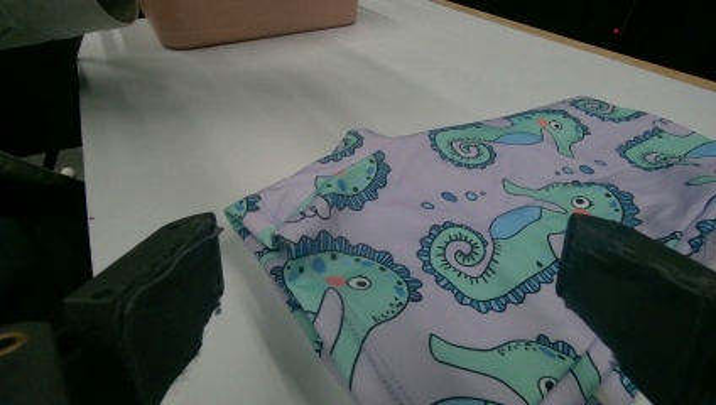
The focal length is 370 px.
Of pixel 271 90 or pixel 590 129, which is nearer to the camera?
pixel 590 129

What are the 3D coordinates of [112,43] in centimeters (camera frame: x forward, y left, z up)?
(39.9, 26.8, 17.4)

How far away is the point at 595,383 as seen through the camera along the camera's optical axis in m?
0.12

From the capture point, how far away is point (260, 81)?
1.095 feet

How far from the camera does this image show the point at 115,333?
5.8 cm

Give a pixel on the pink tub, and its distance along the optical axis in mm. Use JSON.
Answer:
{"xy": [254, 17], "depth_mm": 401}

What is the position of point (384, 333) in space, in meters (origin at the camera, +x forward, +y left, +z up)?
(0.130, -0.009, -0.046)

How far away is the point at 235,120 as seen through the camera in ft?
0.92

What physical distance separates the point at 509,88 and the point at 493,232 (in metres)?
0.22

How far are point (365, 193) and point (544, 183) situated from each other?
0.10 meters

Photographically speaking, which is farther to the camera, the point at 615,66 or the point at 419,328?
the point at 615,66

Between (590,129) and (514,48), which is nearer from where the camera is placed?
(590,129)

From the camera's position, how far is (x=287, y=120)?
28.3 centimetres

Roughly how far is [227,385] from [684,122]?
37.5 cm

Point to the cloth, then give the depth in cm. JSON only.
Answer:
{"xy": [507, 194], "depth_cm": 19.4}

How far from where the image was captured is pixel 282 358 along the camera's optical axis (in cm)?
14.3

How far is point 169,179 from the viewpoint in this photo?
22.5 centimetres

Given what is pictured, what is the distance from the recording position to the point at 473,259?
158 millimetres

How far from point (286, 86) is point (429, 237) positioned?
0.22 m
